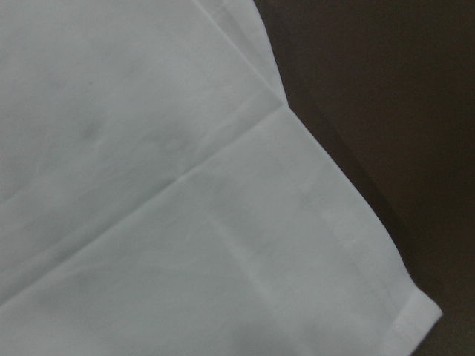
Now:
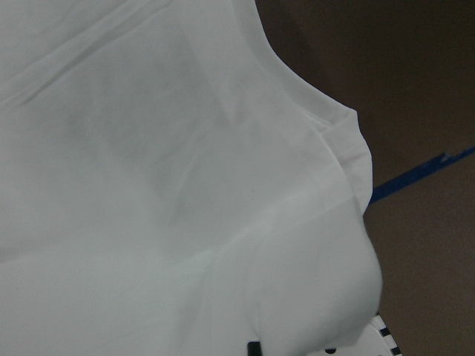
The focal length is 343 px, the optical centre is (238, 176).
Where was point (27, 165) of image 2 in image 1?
out of view
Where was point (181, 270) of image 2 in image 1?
out of view
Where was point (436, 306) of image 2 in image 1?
out of view
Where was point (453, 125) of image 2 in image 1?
out of view
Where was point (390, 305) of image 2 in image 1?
out of view
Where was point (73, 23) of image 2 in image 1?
out of view
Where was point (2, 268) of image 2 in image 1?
out of view
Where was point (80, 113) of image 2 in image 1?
out of view
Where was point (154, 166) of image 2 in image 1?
out of view
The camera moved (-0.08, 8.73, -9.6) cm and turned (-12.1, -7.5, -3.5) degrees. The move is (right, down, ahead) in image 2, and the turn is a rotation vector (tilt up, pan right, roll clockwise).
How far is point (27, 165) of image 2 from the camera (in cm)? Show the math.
Same point in image 1: out of view, so can't triangulate
Estimated depth ~ 31.8 cm
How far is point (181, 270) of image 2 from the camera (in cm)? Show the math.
Same point in image 1: out of view, so can't triangulate
Estimated depth ~ 30.9 cm
